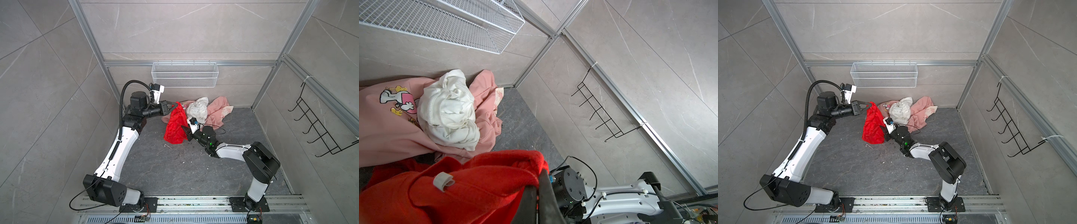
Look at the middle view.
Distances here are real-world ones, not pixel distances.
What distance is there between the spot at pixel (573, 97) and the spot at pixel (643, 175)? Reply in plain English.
The distance separating the spot at pixel (573, 97) and the spot at pixel (643, 175) is roughly 50.4 cm.
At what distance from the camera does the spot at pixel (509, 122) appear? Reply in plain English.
The spot at pixel (509, 122) lies at roughly 67.2 cm from the camera.
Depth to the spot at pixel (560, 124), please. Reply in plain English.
Seen from the camera, the spot at pixel (560, 124) lies at a depth of 84.0 cm.
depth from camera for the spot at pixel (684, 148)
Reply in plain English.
The estimated depth of the spot at pixel (684, 148) from the camera is 56.6 cm.
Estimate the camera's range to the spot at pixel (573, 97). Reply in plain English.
In this image, the depth of the spot at pixel (573, 97) is roughly 76.8 cm.
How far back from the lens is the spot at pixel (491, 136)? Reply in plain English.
The camera depth at the spot at pixel (491, 136) is 47.5 cm.
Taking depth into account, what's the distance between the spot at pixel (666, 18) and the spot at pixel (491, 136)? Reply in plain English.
A straight line from the spot at pixel (666, 18) to the spot at pixel (491, 136) would be 84.8 cm long.
